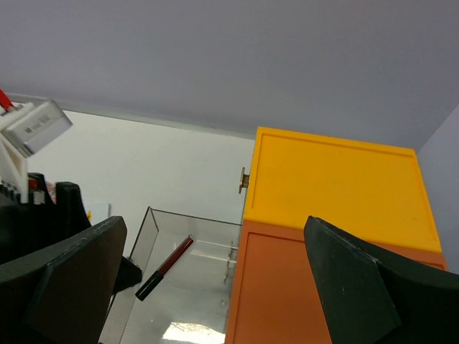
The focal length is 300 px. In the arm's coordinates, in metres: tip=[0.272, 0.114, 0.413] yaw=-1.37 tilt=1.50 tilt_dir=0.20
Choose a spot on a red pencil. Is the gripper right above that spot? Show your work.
Red pencil: pixel (166, 265)
Spot straight below the gripper: (210, 313)
Gap right in the image ≈ -0.059 m
Gap up in the image ≈ 0.072 m
Image right, in the arm's axes = (cos(yaw), sin(yaw)) = (cos(-1.37), sin(-1.37)) = (0.199, -0.980)
Image up, in the arm's axes = (-sin(yaw), cos(yaw)) = (0.980, 0.199)
Move = gap right * image right + gap up * image up = -0.059 * (0.199, -0.980) + 0.072 * (0.980, 0.199) = (0.059, 0.072) m
Target = tip + move = (0.272, 0.114) + (0.059, 0.072) = (0.331, 0.186) m
Distance to move = sqrt(0.059^2 + 0.072^2) = 0.093 m
Lined up (within 0.02 m)? 0.093 >= 0.02, so no
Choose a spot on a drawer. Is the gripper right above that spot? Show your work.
Drawer: pixel (192, 304)
Spot straight below the gripper: (210, 313)
Gap right in the image ≈ -0.031 m
Gap up in the image ≈ 0.068 m
Image right, in the arm's axes = (cos(yaw), sin(yaw)) = (cos(-1.37), sin(-1.37)) = (0.199, -0.980)
Image up, in the arm's axes = (-sin(yaw), cos(yaw)) = (0.980, 0.199)
Move = gap right * image right + gap up * image up = -0.031 * (0.199, -0.980) + 0.068 * (0.980, 0.199) = (0.060, 0.044) m
Target = tip + move = (0.272, 0.114) + (0.060, 0.044) = (0.332, 0.158) m
Distance to move = sqrt(0.060^2 + 0.044^2) = 0.074 m
Lined up (within 0.02 m)? 0.074 >= 0.02, so no
